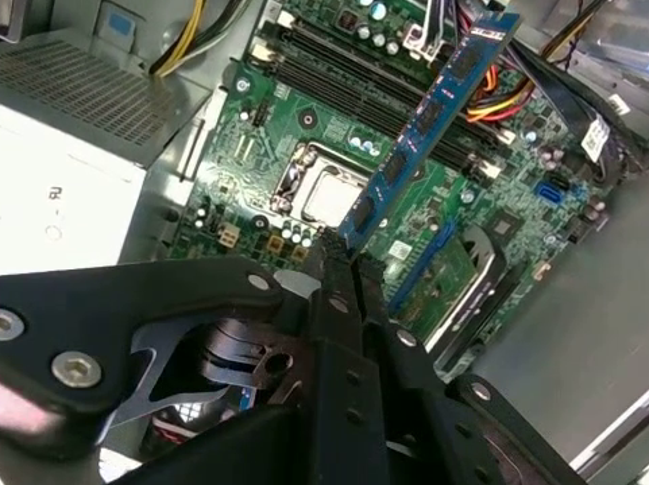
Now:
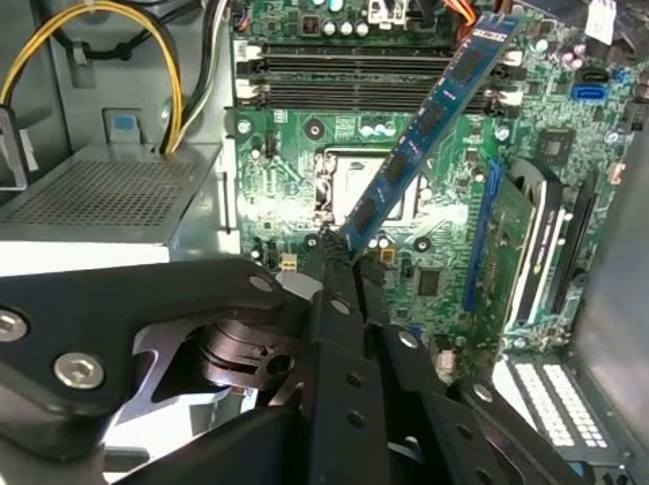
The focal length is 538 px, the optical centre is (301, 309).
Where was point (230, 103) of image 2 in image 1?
[238, 56]
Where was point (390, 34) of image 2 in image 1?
[413, 64]
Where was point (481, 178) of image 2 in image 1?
[434, 228]
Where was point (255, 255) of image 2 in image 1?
[200, 213]
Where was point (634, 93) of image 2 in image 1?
[581, 210]
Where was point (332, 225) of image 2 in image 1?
[286, 216]
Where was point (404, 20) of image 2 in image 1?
[432, 59]
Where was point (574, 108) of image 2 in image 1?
[531, 201]
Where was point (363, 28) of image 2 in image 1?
[393, 48]
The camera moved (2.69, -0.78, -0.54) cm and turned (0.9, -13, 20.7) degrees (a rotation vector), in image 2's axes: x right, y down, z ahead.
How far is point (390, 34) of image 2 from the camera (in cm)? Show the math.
Same point in image 1: (413, 64)
Lens distortion: small
With the camera's turn undone = (413, 64) rotated by (-0.9, 13, -20.7) degrees = (444, 13)
Shift in x = 444 - 390 = 54 px
Pixels from centre = 444 - 301 = 143 px
Depth = (focal length · move right - pixels from centre · move ahead) / shift = (538 · 2.69 - 143 · (-0.54)) / 54 = (1447.22 - (-77.22)) / 54 = 1524.44 / 54 = 28.2 cm
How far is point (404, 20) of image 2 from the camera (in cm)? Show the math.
Same point in image 1: (432, 59)
Lens distortion: small
With the camera's turn undone = (432, 59) rotated by (-0.9, 13, -20.7) degrees = (461, -1)
Shift in x = 461 - 404 = 57 px
Pixels from centre = 461 - 301 = 160 px
Depth = (focal length · move right - pixels from centre · move ahead) / shift = (538 · 2.69 - 160 · (-0.54)) / 57 = (1447.22 - (-86.4)) / 57 = 1533.62 / 57 = 26.9 cm
